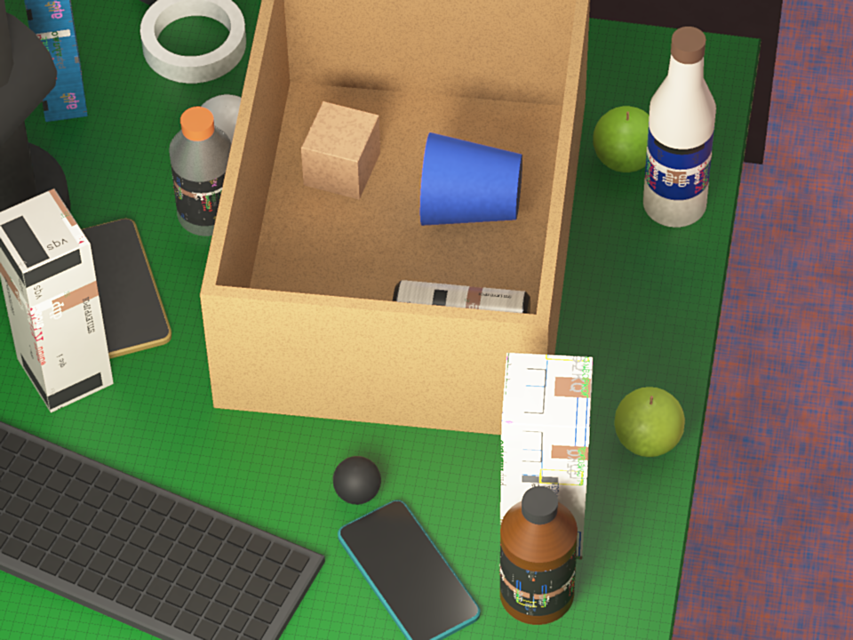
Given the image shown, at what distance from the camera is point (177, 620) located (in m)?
2.574

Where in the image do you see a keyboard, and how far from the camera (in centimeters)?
(142, 548), 262.1 centimeters

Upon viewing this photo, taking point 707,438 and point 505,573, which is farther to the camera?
point 707,438

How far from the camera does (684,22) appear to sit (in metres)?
3.516

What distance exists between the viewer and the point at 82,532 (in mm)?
2629

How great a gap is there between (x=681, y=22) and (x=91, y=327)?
3.600ft

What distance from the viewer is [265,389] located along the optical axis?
2693mm

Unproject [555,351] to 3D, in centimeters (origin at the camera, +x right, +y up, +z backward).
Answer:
(11.8, -2.9, -275.8)

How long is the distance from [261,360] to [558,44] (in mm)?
449

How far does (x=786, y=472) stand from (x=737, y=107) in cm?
63.5

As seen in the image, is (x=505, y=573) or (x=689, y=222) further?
(x=689, y=222)

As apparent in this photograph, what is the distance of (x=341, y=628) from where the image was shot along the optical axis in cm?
258.7

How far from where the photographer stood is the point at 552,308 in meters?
2.612

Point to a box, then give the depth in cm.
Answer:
(52, 300), 260.6 cm

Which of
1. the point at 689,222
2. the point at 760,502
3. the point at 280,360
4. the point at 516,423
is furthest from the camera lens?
the point at 760,502

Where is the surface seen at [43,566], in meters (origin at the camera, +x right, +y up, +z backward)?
(-0.332, -0.213, -2.608)

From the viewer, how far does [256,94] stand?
2734 millimetres

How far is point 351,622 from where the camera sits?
2.590m

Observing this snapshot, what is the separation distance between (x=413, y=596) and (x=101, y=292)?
439mm
